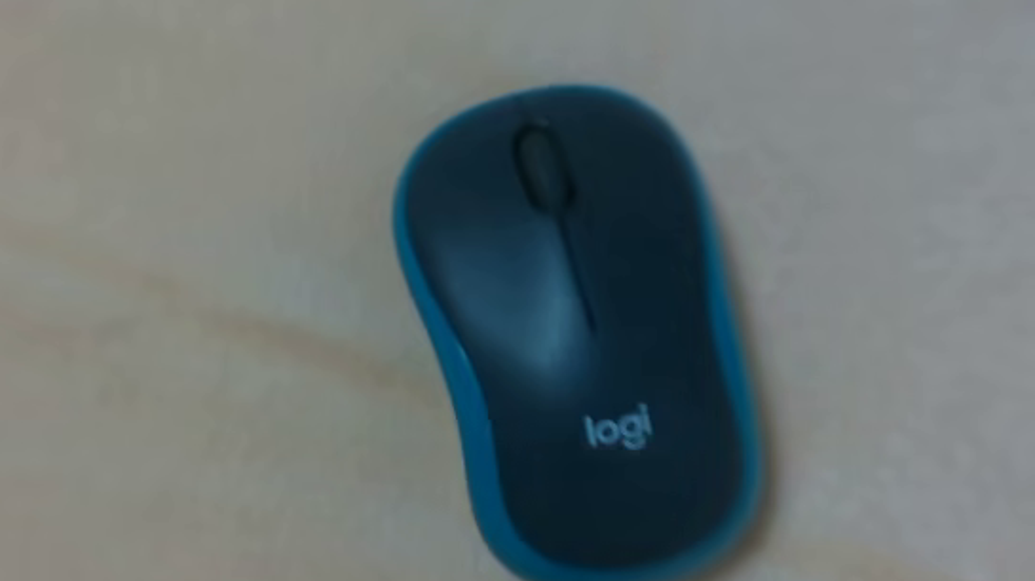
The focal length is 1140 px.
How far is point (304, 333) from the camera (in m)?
0.226
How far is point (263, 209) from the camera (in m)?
0.226
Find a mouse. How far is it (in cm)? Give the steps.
Position in the image: (561, 242)
Edge pixels: (445, 383), (729, 299)
Span in the image = sqrt((729 - 445)^2 + (383 - 299)^2) = 296 px
Actual span ≈ 5.2 cm
Depth = focal length * actual span / span in the image = 1140 * 5.2 / 296 = 20.0 cm
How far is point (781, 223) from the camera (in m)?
0.226
